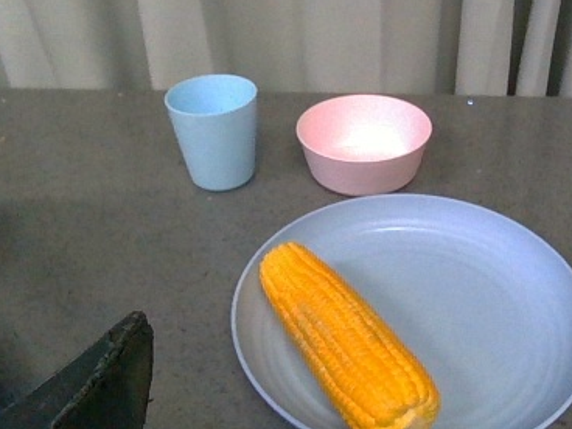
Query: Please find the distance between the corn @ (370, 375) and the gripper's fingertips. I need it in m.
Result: 0.234 m
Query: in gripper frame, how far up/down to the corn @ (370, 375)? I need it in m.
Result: 0.176 m down
